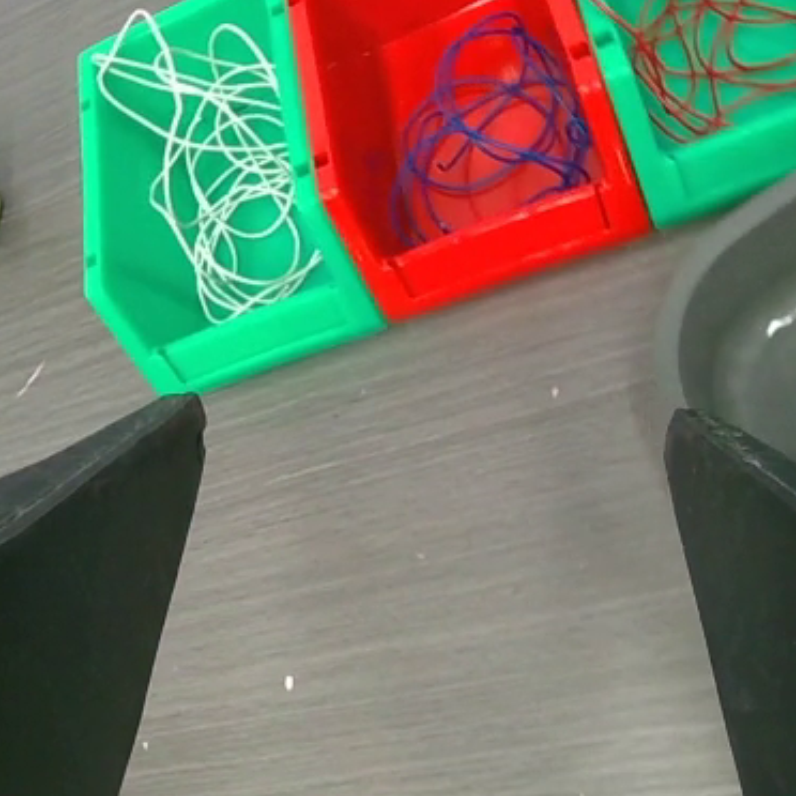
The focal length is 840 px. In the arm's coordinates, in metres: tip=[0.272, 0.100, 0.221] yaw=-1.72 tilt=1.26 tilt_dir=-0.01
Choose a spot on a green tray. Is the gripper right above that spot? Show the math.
Green tray: at (140, 283)
Where the gripper would land: (649, 548)
Error right in the image ≈ -0.217 m
Error up in the image ≈ 0.124 m
Image right, in the arm's axes = (cos(yaw), sin(yaw)) = (cos(-1.72), sin(-1.72)) = (-0.149, -0.989)
Image up, in the arm's axes = (-sin(yaw), cos(yaw)) = (0.989, -0.149)
Move = error right · image right + error up · image up = -0.217 · (-0.149, -0.989) + 0.124 · (0.989, -0.149) = (0.155, 0.196) m
Goal = tip + move = (0.272, 0.100) + (0.155, 0.196) = (0.427, 0.296) m
Length of the move = √(0.155² + 0.196²) = 0.250 m
Lined up (within 0.02 m)? 0.250 ≥ 0.02, so no
